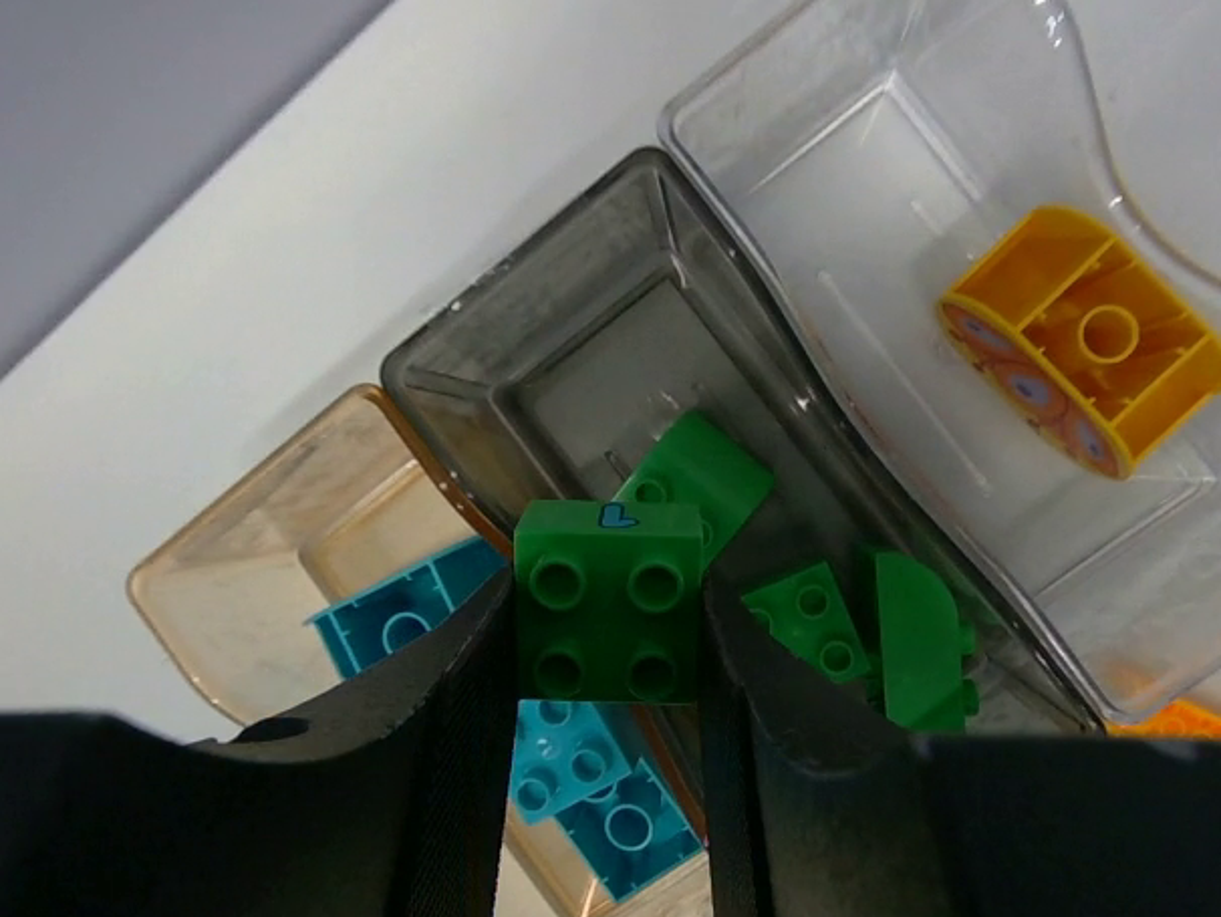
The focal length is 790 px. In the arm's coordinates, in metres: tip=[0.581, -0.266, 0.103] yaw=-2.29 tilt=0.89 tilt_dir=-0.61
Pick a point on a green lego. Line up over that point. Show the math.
Green lego: at (609, 597)
Spot straight below the gripper: (610, 582)
Offset right in the picture ≈ 0.003 m
Offset up in the picture ≈ 0.000 m
Picture right, in the arm's axes = (cos(yaw), sin(yaw)) = (cos(-2.29), sin(-2.29)) = (-0.659, -0.752)
Picture up, in the arm's axes = (-sin(yaw), cos(yaw)) = (0.752, -0.659)
Move = offset right * picture right + offset up * picture up = 0.003 * (-0.659, -0.752) + 0.000 * (0.752, -0.659) = (-0.002, -0.002) m
Target = tip + move = (0.581, -0.266) + (-0.002, -0.002) = (0.579, -0.268) m
Length of the move = sqrt((-0.002)^2 + (-0.002)^2) = 0.003 m
Lined up already (within 0.02 m)? 0.003 < 0.02, so yes
